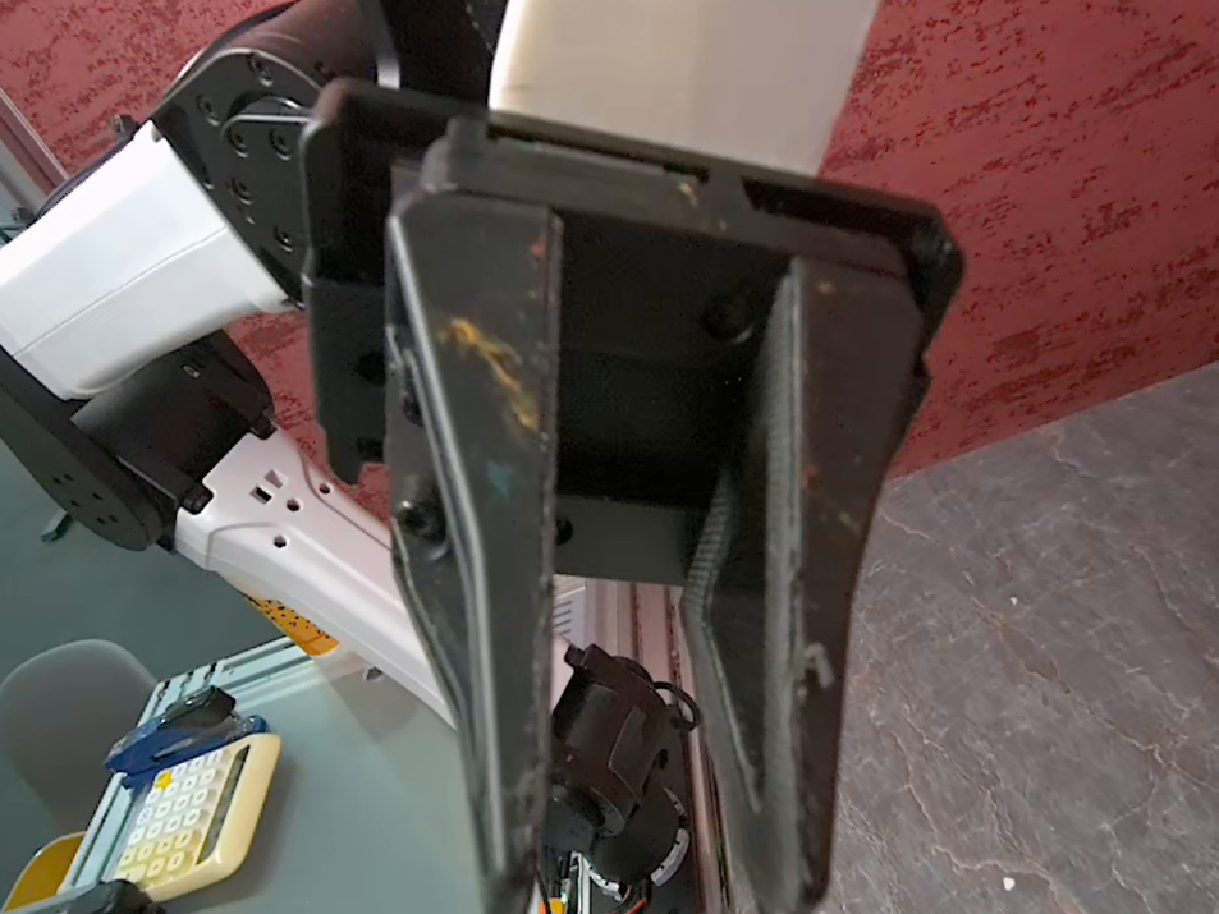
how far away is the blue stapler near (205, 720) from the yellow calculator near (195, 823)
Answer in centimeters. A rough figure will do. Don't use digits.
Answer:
Ten centimetres.
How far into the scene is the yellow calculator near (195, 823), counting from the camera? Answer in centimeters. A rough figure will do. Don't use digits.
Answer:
Sixty-nine centimetres.
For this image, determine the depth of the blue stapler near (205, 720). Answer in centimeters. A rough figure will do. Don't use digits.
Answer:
Seventy-six centimetres.
